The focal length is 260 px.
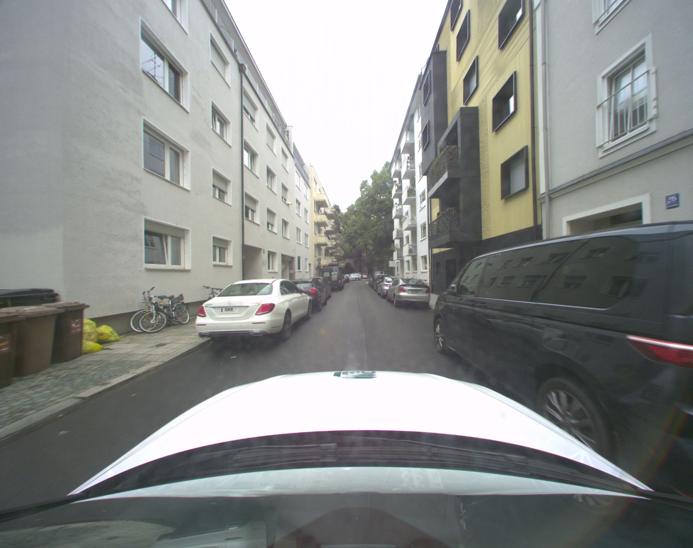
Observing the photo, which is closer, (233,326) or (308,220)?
(233,326)

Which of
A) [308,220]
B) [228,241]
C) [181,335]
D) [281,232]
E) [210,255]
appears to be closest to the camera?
[181,335]

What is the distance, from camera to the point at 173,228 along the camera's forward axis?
29.1 feet

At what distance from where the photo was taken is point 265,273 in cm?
1658

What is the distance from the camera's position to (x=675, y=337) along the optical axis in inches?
56.2

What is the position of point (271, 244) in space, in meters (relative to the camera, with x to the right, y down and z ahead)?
(-5.45, -1.90, 17.78)

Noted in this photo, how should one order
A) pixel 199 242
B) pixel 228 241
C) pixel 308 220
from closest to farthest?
1. pixel 199 242
2. pixel 228 241
3. pixel 308 220

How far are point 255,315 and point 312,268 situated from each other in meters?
26.7

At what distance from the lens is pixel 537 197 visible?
27.0 feet

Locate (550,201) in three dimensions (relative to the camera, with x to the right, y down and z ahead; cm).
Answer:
(586, -207, 766)

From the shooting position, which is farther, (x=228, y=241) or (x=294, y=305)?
(x=228, y=241)

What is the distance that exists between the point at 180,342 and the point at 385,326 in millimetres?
5264

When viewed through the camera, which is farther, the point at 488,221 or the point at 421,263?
the point at 421,263

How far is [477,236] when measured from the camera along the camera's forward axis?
1177cm

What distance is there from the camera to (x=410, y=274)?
27.5m

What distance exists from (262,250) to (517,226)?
13372 mm

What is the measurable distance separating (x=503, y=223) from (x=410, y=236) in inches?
667

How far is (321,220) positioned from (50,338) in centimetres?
3101

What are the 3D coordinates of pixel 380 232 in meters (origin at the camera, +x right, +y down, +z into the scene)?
(4.65, -6.27, 40.97)

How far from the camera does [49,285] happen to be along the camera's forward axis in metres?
5.44

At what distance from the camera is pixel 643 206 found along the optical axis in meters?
5.20

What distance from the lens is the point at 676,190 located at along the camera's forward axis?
185 inches

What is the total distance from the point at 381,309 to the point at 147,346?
8.04 meters
